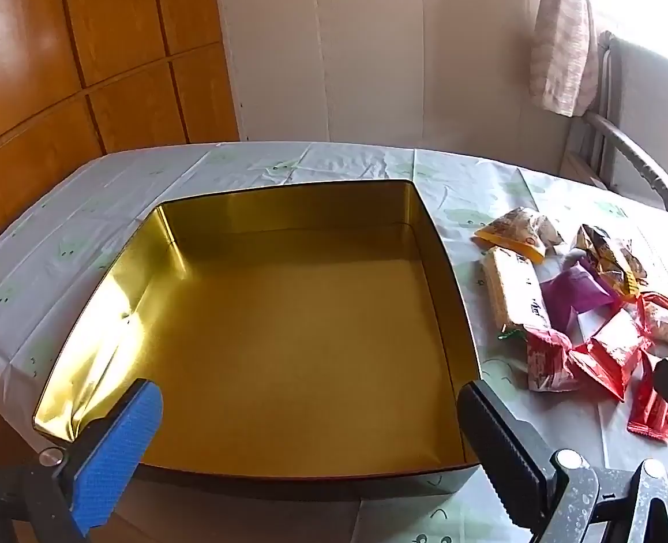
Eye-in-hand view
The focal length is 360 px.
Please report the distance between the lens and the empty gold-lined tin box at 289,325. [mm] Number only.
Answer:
275
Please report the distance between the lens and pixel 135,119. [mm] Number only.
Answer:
861
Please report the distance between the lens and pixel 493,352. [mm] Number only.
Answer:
242
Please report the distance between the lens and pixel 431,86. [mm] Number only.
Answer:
1175
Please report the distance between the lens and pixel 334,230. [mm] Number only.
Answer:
367
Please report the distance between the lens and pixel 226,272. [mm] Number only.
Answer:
328
